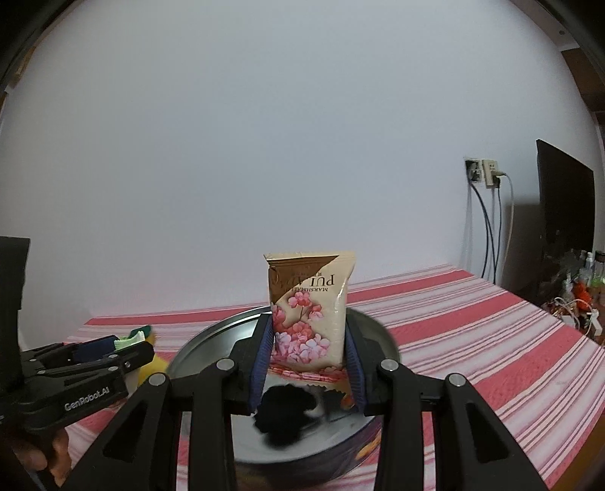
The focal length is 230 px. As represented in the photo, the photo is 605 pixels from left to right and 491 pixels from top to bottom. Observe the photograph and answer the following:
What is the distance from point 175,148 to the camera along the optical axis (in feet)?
1.48

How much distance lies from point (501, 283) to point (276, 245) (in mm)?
814

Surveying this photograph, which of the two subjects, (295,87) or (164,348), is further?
(295,87)

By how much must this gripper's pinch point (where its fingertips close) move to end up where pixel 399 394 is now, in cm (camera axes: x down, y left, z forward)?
(0.6, -2.9, -7.0)

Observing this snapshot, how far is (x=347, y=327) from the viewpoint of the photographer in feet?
0.35

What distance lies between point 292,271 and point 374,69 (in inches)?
24.42

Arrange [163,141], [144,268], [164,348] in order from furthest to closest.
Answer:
[144,268], [163,141], [164,348]

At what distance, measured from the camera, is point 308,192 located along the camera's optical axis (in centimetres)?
51.4

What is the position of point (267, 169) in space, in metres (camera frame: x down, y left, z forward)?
(-0.196, 0.081, 0.491)

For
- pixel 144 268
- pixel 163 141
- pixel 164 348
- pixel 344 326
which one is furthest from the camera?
pixel 144 268

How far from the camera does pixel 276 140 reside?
475mm

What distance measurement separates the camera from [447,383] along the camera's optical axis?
6.1 centimetres

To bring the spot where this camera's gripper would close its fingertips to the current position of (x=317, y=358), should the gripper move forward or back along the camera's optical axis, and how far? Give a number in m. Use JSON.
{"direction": "back", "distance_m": 0.027}

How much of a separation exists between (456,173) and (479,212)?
0.496ft

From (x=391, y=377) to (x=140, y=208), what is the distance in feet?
2.05

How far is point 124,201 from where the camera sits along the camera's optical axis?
0.47m

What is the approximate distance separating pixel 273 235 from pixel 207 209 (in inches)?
6.69

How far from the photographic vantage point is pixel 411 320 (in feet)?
1.22

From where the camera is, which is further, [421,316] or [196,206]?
[196,206]

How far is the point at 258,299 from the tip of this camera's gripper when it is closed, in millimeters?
455

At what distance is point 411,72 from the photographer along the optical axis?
441 millimetres

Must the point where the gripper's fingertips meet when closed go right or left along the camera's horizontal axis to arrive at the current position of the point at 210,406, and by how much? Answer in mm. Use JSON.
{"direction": "left", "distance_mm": 29}

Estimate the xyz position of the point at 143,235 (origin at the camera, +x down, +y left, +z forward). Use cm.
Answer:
(-5.6, 41.3, 49.8)

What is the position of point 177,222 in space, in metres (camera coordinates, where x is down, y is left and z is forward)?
(-0.085, 0.303, 0.500)

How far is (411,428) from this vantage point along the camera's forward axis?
0.05m

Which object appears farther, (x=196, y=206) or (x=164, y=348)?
(x=196, y=206)

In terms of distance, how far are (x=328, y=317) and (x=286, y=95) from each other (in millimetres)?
530
